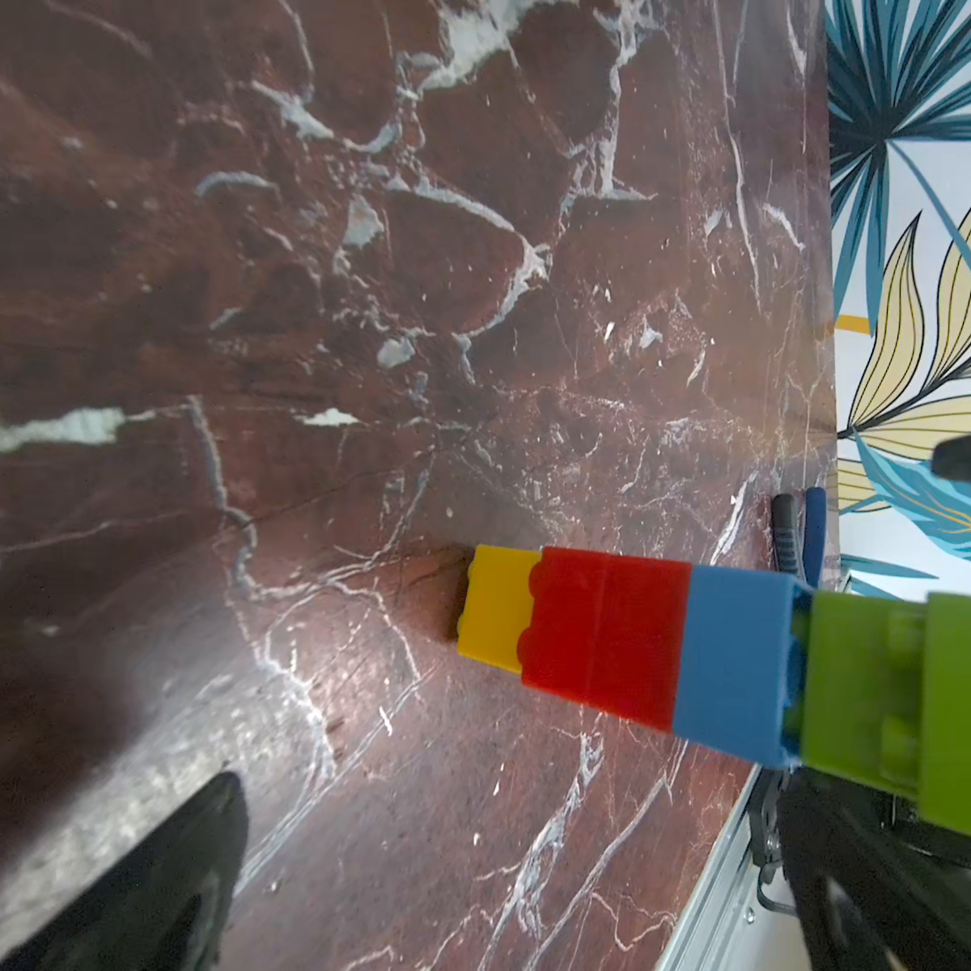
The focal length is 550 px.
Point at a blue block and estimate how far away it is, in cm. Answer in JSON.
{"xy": [744, 662], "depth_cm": 10.0}
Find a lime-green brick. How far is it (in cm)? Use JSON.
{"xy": [901, 705], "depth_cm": 9.3}
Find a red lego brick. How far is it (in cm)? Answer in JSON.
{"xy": [599, 652], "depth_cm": 12.0}
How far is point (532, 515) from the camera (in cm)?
20.2
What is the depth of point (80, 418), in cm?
10.0
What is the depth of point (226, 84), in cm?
11.8
